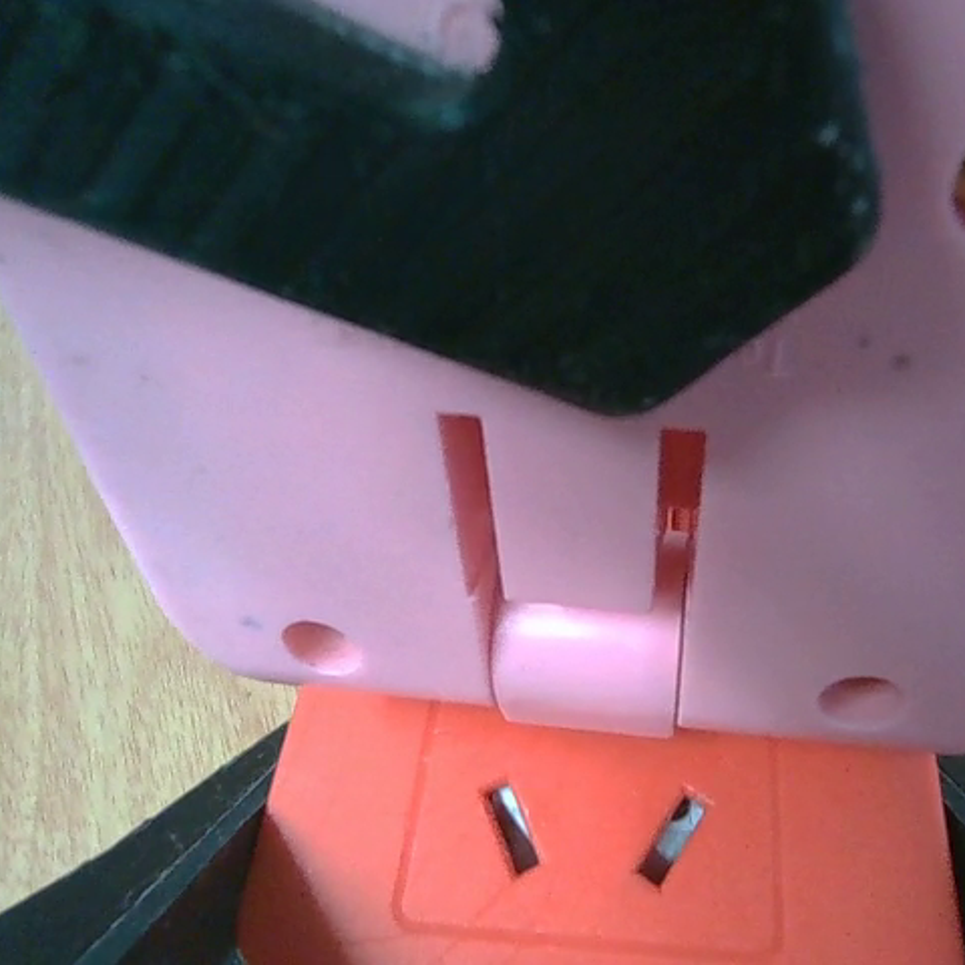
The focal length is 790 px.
<question>Would the gripper have to move left or right to meet the orange socket block at pixel column 813, row 859? Format: JSON</question>
<answer>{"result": "right"}</answer>
